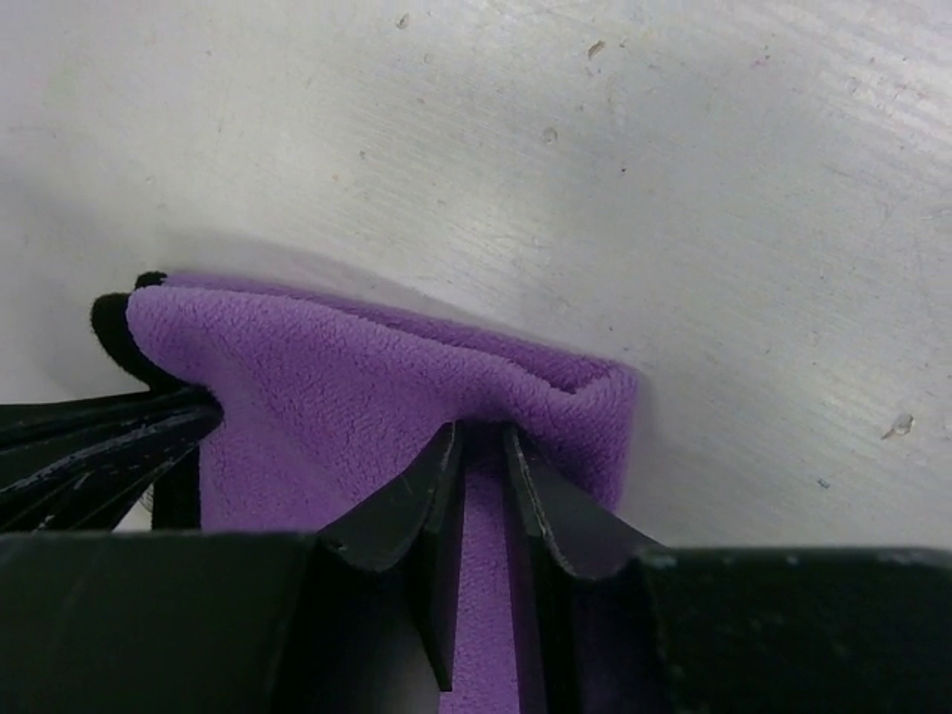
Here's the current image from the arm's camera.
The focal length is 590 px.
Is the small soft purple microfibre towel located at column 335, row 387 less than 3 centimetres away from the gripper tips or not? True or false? False.
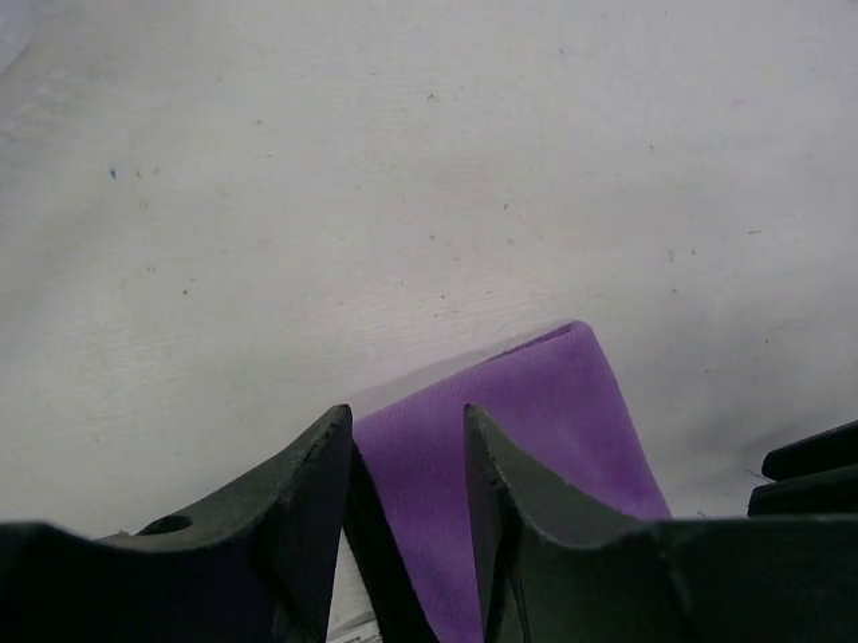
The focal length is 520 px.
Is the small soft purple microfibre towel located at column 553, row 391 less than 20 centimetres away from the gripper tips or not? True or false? True.
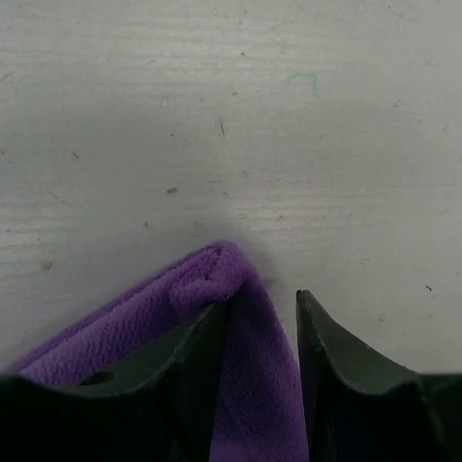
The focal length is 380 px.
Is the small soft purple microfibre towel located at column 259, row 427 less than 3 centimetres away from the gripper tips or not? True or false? False.
